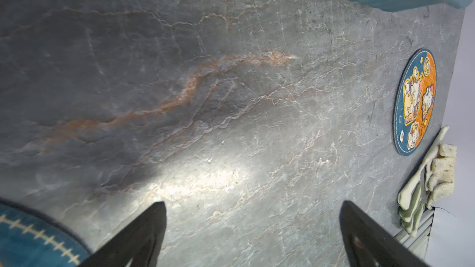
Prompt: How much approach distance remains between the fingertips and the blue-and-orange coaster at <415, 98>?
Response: Roughly 8.7 in

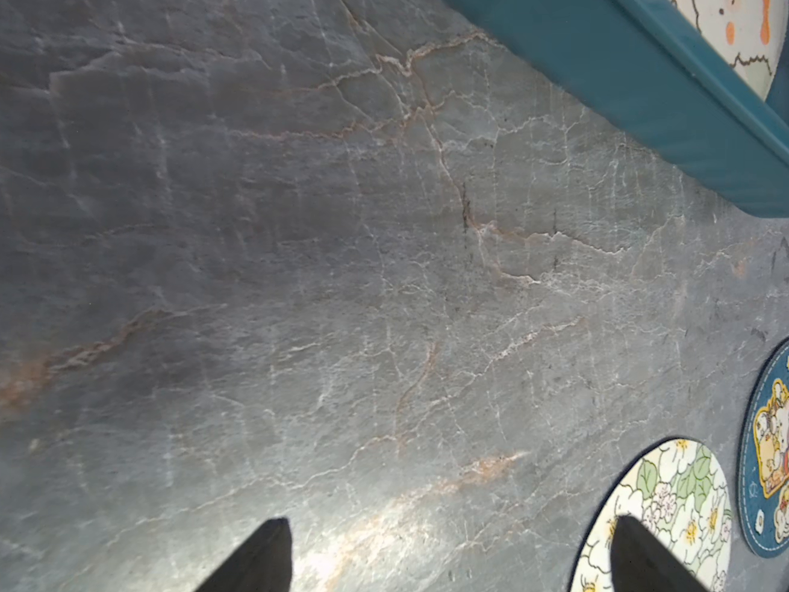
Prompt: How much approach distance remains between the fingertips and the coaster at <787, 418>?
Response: Roughly 8.0 in

